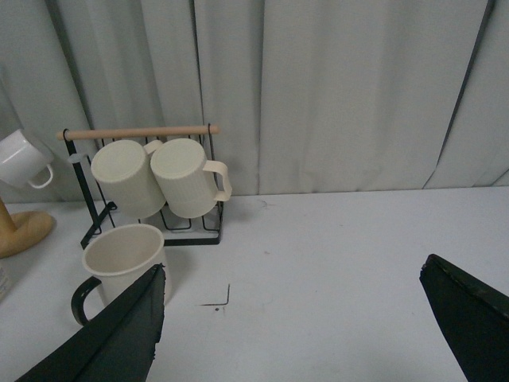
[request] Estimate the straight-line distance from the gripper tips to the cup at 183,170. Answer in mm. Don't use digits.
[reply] Three hundred thirty-seven millimetres
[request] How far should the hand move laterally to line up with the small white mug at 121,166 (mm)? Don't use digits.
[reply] One hundred eighty-six millimetres to the left
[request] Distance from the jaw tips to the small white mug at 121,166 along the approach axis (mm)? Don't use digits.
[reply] Three hundred five millimetres
